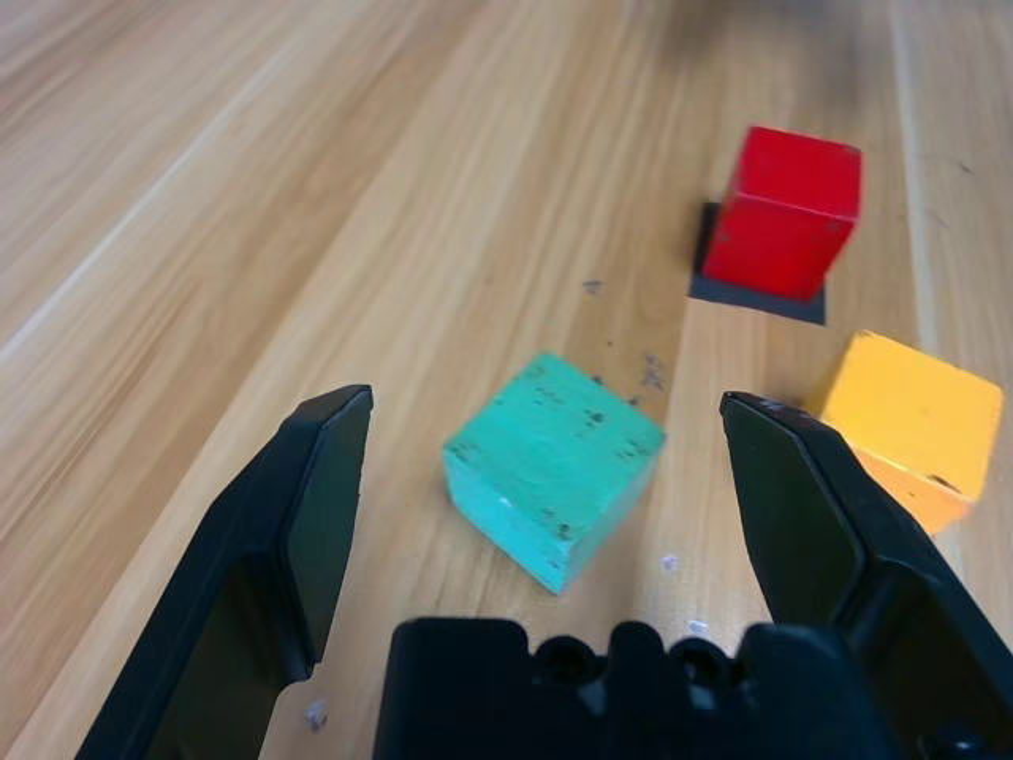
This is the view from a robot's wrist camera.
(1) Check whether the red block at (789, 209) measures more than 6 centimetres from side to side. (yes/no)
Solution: No
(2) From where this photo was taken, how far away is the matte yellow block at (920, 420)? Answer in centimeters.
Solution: 15.7 centimetres
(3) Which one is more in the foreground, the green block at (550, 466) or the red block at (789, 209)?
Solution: The green block
